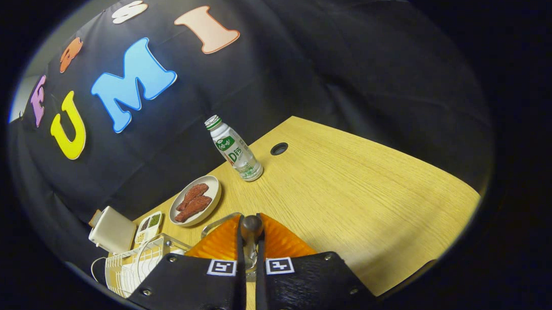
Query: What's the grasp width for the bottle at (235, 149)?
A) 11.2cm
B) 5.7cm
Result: B
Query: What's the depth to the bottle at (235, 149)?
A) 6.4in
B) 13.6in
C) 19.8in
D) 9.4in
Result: B
